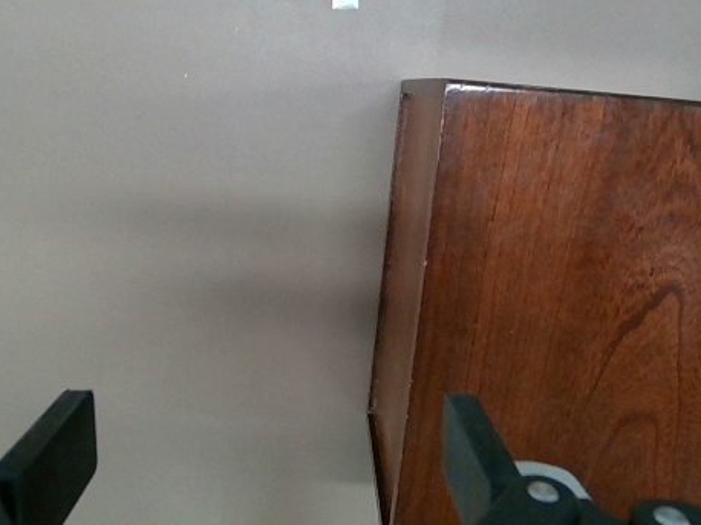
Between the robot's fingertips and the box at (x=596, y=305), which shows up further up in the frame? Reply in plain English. In the frame, the box at (x=596, y=305) appears further up.
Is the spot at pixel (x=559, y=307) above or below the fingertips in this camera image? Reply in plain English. In the camera image, the spot at pixel (x=559, y=307) is above the fingertips.
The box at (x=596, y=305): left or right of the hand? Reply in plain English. right
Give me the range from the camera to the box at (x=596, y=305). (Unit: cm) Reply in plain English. The depth is 36.9cm.
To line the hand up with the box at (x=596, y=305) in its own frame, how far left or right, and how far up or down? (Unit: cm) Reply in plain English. It's 18.9cm right and 2.9cm down in the gripper's frame.
